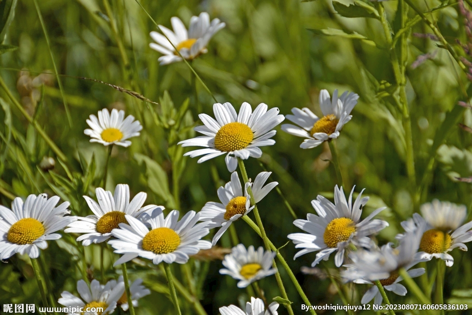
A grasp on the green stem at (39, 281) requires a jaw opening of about 0.2 centimetres.
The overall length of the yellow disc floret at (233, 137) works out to 1.8 centimetres.
